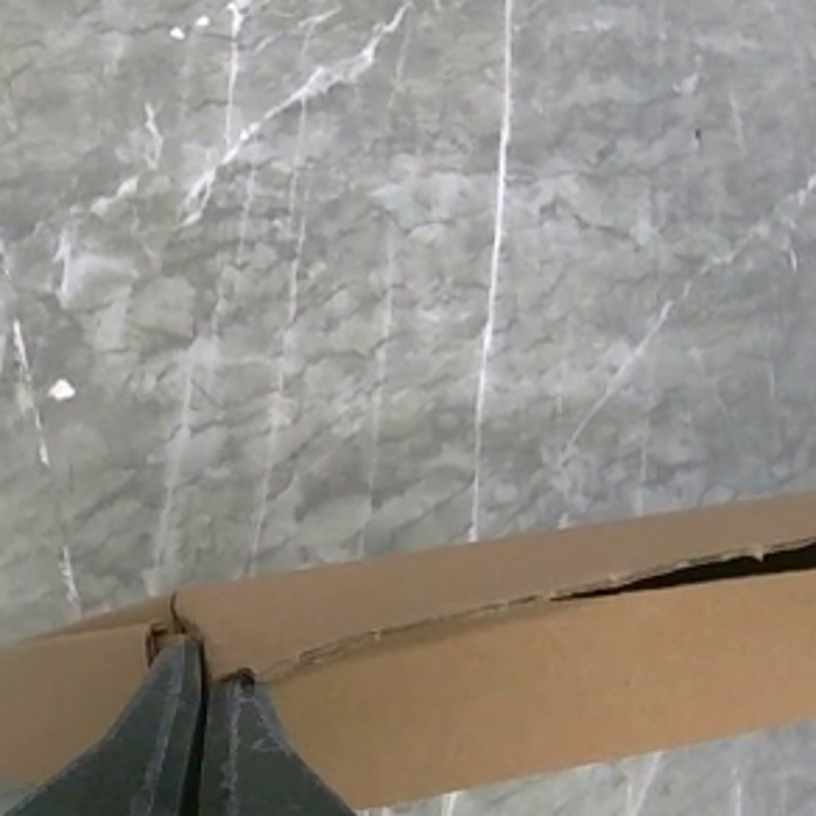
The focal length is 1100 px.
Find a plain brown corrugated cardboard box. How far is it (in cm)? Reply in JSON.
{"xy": [431, 672], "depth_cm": 16.4}
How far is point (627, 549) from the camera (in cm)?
18.7
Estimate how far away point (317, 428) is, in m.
0.33
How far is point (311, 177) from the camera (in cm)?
34.4
